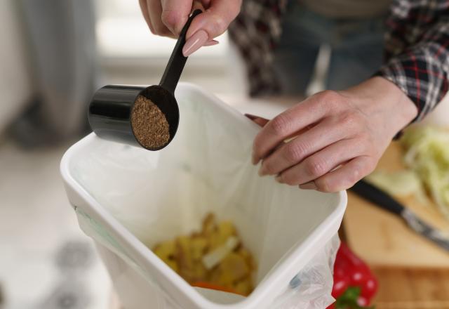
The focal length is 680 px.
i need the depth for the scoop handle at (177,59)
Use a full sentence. The camera sees the scoop handle at (177,59) at a depth of 0.563 meters.
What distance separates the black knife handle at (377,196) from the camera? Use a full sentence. Measured from the camera, the black knife handle at (377,196) is 0.776 meters away.
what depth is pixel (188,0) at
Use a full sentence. The distance from the camera to pixel (188,0) is 0.576 meters.
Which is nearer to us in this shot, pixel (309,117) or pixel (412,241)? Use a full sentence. From the camera's viewpoint, the closer of pixel (309,117) and pixel (412,241) is pixel (309,117).
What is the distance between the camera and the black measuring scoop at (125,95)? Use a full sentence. The camera is separated from the black measuring scoop at (125,95) by 0.538 meters.
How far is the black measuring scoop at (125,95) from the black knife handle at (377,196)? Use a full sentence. The black measuring scoop at (125,95) and the black knife handle at (377,196) are 0.361 meters apart.
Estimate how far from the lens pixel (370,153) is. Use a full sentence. The depth at pixel (370,153) is 0.554 meters.
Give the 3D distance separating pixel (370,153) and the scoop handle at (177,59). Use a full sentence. The direct distance between pixel (370,153) and the scoop handle at (177,59) works out to 0.177 meters.
